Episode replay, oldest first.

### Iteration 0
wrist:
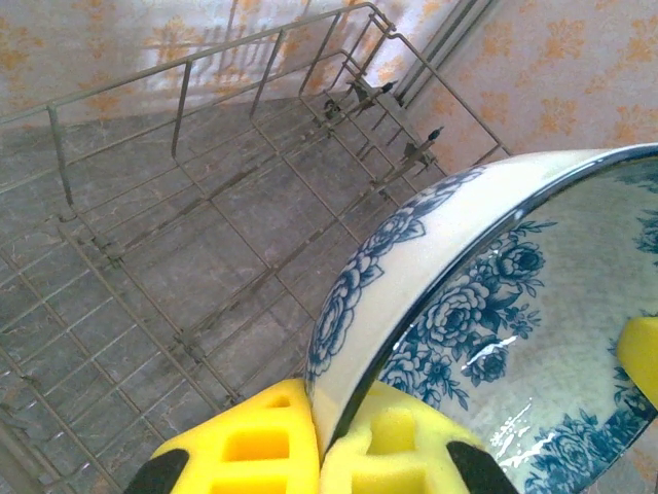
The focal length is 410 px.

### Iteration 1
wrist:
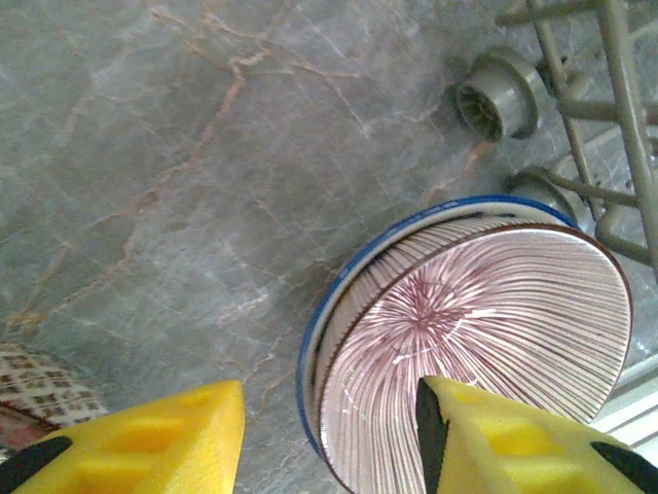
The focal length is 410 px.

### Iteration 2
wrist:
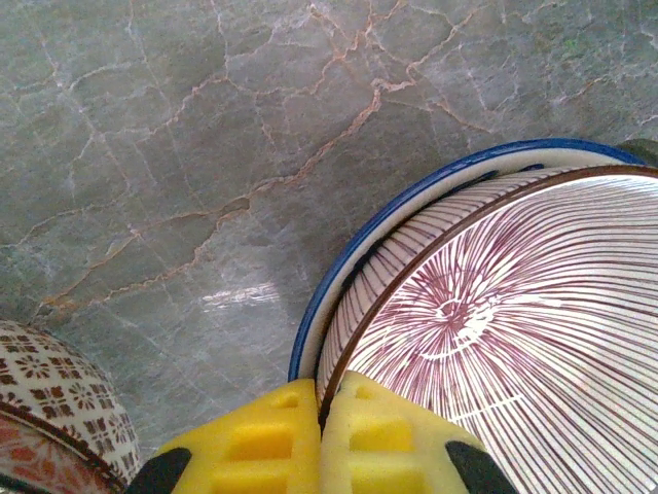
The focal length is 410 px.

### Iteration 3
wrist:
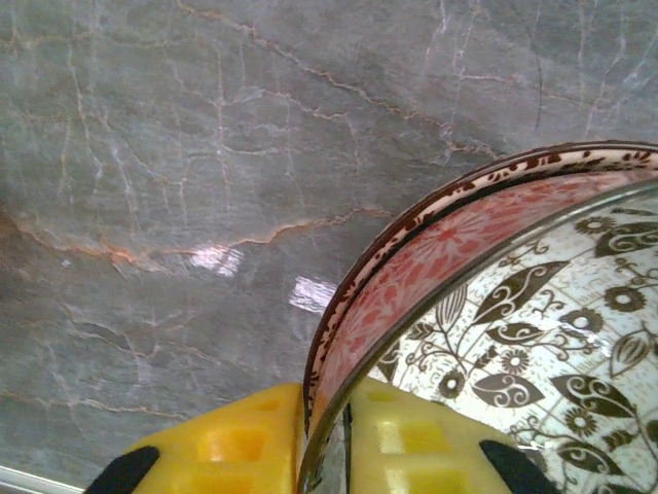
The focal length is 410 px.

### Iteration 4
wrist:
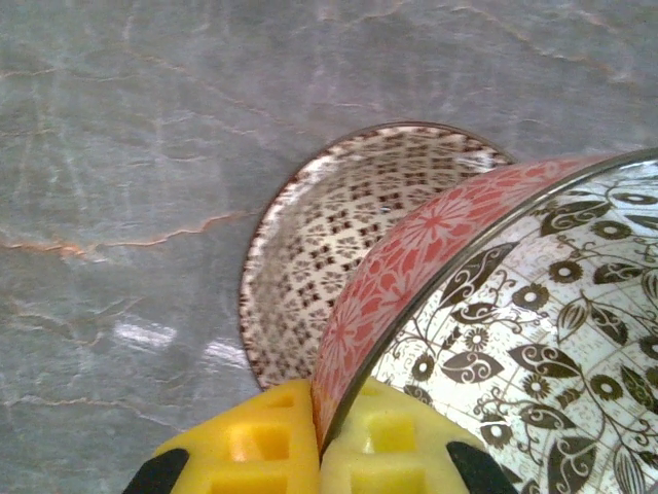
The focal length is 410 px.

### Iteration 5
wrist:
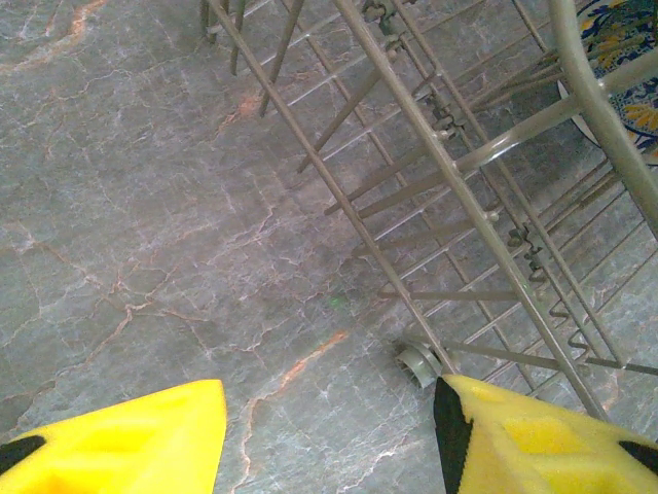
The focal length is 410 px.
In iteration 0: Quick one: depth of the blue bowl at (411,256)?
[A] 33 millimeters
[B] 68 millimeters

[B] 68 millimeters

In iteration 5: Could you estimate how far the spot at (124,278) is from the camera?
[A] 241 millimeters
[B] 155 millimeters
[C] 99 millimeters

[A] 241 millimeters

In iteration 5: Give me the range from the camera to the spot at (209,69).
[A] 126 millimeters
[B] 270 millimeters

[B] 270 millimeters

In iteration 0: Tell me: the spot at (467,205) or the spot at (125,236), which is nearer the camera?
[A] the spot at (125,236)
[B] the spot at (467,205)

[B] the spot at (467,205)

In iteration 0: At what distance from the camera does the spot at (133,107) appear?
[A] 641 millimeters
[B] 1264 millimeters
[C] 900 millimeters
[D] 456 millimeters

[D] 456 millimeters

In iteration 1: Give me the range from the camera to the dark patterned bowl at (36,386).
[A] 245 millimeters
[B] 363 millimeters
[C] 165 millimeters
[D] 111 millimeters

[D] 111 millimeters

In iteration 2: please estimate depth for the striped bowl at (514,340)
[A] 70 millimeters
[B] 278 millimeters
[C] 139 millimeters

[C] 139 millimeters

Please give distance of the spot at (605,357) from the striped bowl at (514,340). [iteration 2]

27 millimeters

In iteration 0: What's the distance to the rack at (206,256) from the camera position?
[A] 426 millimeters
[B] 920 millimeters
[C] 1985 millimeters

[A] 426 millimeters

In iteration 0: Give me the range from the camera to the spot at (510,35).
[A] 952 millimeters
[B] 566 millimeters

[B] 566 millimeters

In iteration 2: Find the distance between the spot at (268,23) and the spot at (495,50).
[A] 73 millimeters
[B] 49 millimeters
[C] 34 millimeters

[A] 73 millimeters

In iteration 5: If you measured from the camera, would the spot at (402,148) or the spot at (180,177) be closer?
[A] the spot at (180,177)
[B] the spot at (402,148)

[A] the spot at (180,177)

